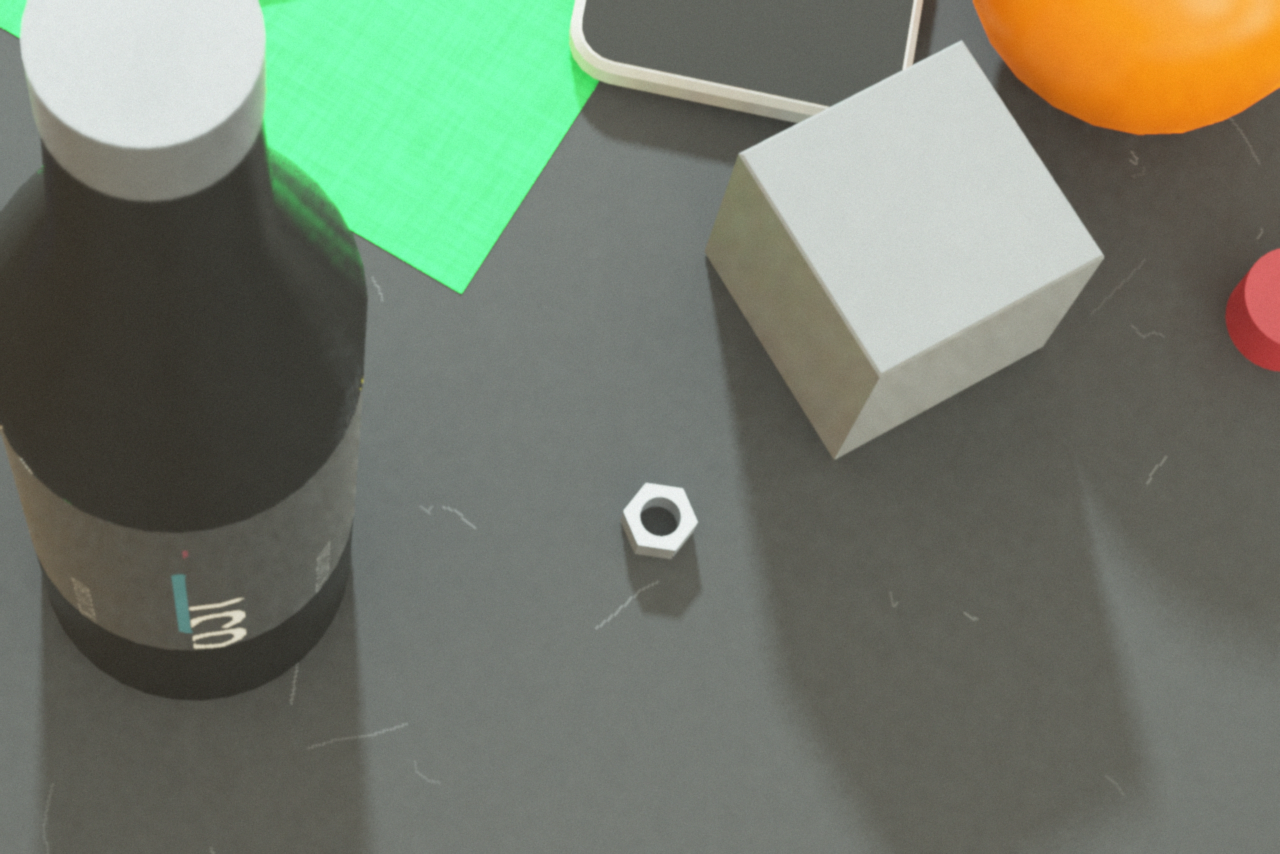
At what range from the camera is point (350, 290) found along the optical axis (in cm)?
45.8

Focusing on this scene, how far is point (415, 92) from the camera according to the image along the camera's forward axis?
628mm

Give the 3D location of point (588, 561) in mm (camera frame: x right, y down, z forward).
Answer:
(-10, 27, 600)

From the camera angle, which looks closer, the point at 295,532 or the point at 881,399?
the point at 295,532

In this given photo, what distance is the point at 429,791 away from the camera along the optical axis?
582 mm

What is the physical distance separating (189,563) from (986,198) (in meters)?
0.177

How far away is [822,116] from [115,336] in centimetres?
19.4

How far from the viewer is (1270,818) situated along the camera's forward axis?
1.964 ft

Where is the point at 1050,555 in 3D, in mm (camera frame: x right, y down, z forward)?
(83, 26, 611)

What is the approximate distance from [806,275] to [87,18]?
22.5 centimetres

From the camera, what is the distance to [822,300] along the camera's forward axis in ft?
1.879

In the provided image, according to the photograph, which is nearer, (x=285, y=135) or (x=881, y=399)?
(x=881, y=399)

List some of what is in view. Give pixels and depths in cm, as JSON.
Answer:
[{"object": "block", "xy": [898, 248], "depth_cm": 57.3}]

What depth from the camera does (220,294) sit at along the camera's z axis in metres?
0.422

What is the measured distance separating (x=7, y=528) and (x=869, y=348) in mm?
172

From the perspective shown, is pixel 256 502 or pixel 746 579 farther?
pixel 746 579

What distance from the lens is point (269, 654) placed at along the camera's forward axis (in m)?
0.565

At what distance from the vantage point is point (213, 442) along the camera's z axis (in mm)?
446
